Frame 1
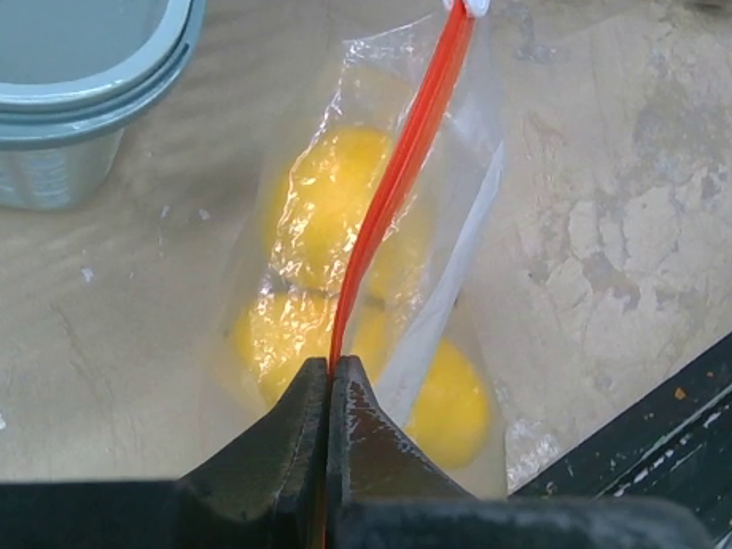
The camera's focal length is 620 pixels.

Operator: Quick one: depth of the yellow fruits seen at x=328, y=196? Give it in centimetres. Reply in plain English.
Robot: Maybe 24.5 cm.
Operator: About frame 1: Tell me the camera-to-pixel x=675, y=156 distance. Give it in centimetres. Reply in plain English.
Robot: About 46.6 cm.
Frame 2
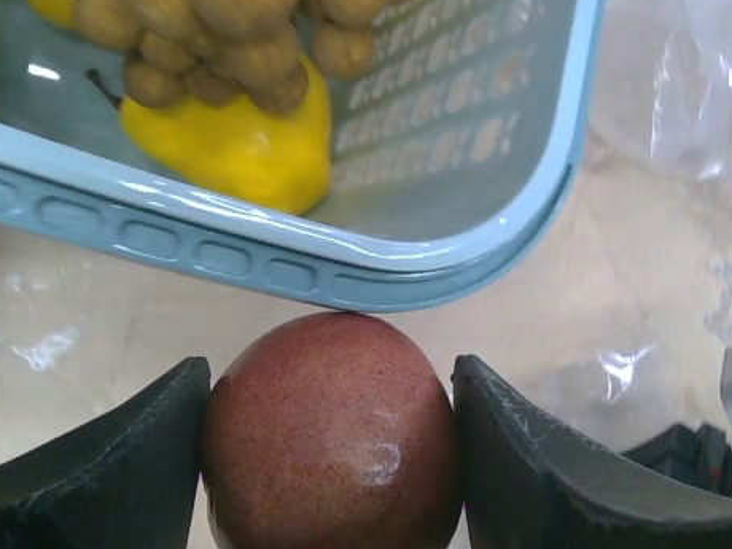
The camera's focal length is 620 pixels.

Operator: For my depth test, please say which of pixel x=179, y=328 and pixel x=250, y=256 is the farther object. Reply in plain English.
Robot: Pixel x=179, y=328, by depth.
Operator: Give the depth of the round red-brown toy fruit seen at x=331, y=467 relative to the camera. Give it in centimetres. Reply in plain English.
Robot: About 11.2 cm from the camera.
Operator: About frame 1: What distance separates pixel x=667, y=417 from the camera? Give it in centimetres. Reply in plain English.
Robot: Maybe 41.0 cm.
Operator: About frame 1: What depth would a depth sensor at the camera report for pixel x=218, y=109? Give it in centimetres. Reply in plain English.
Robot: About 37.9 cm from the camera.
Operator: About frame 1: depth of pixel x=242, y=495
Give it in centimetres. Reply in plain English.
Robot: Roughly 7.1 cm from the viewpoint.
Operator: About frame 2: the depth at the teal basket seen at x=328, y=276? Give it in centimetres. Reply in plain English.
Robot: It's 13.1 cm away.
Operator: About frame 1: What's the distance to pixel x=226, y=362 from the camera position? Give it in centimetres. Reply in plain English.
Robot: 34.4 cm, roughly.
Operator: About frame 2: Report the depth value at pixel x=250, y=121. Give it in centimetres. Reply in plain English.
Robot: Close to 22.9 cm.
